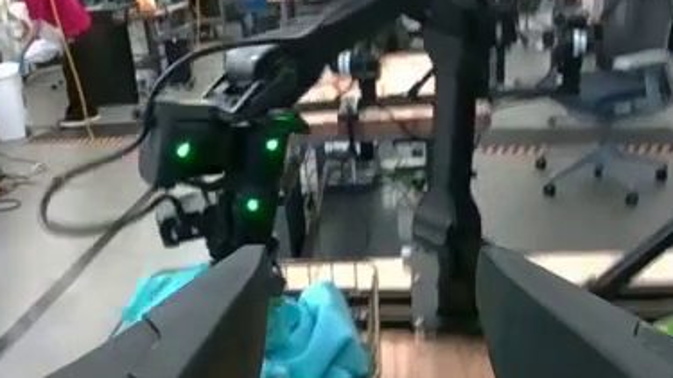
From the camera's viewpoint, the closer of pixel x=142, y=194 and pixel x=584, y=282 is pixel x=584, y=282.
Of pixel x=440, y=287 and pixel x=316, y=137, the one in front from the camera's view is pixel x=440, y=287.
Between pixel x=377, y=246 and pixel x=375, y=197, the object deeper in the scene is pixel x=375, y=197.
The real-world distance between pixel x=623, y=20 and pixel x=584, y=282 is approximately 2.71 metres.
